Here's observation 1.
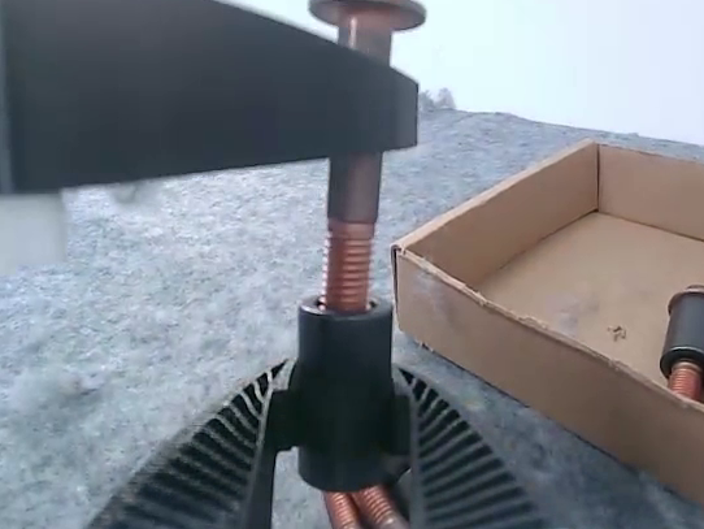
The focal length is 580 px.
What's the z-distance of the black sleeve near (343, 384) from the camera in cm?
11
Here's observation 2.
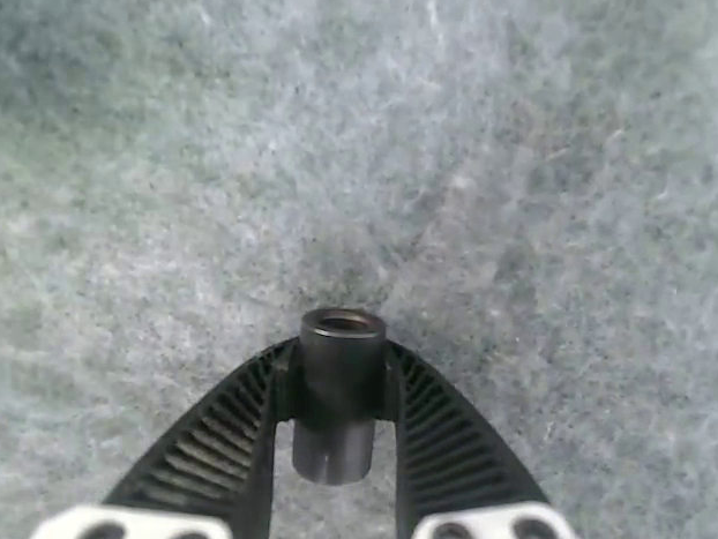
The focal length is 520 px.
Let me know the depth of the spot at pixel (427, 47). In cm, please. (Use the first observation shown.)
49
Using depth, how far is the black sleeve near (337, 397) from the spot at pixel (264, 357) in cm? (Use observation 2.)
2
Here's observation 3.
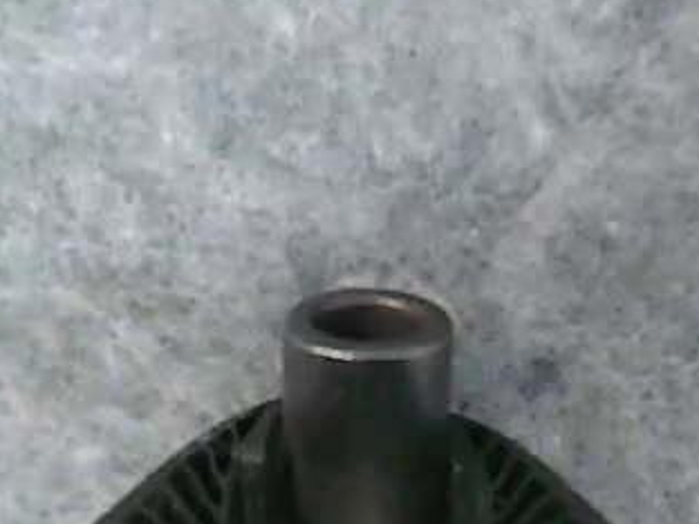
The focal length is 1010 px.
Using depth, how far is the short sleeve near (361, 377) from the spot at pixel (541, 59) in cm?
4
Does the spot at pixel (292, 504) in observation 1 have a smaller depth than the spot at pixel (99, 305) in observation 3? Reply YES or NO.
NO
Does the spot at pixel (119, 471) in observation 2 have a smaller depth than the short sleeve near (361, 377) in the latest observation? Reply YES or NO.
NO
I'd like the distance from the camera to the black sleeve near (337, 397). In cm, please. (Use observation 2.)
11
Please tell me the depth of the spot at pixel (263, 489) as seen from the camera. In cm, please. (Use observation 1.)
9
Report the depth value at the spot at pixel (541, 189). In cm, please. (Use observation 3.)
12
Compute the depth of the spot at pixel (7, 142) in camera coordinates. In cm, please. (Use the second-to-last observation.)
11
